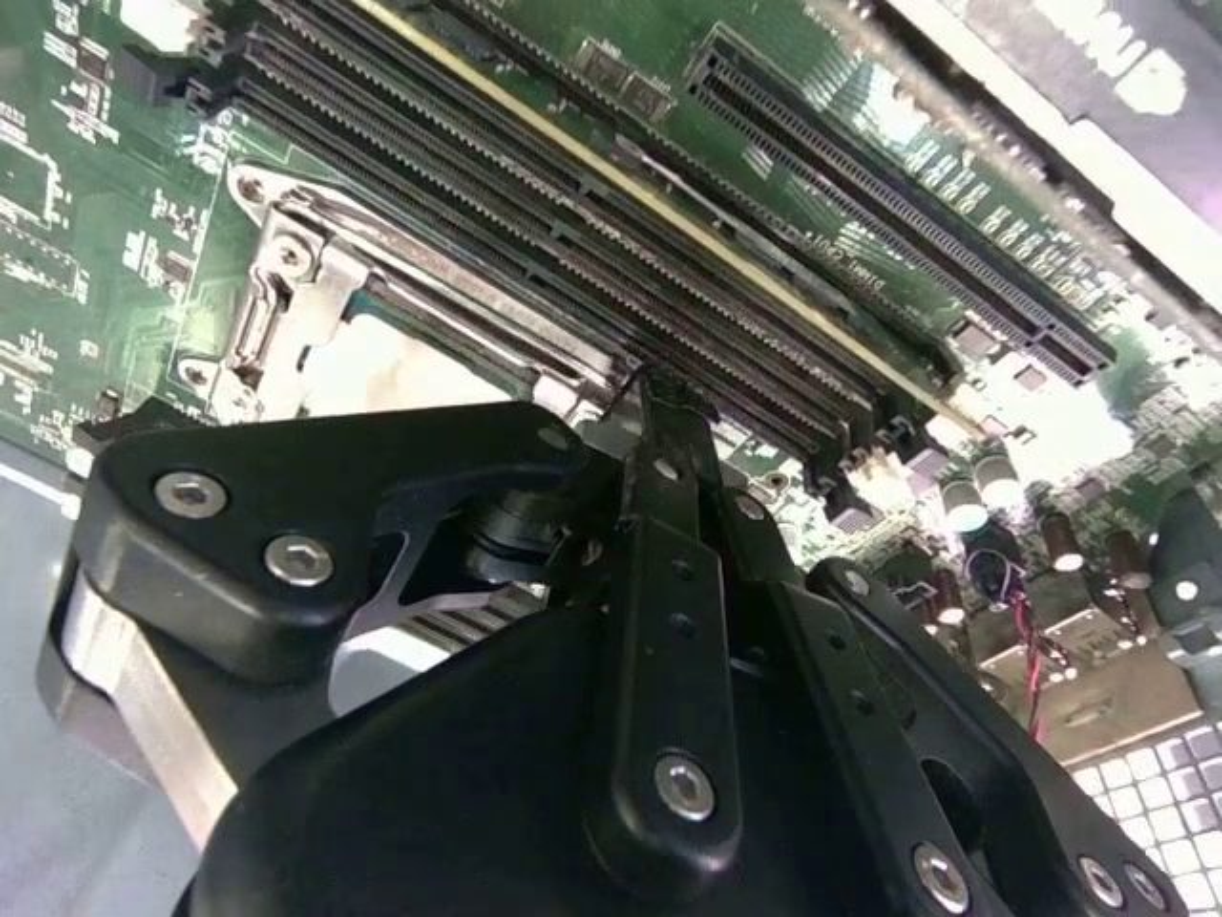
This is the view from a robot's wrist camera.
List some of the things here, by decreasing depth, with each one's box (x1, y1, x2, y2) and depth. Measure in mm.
red and black wire: [964, 548, 1050, 741], 162 mm
green motherboard: [0, 0, 1222, 562], 161 mm

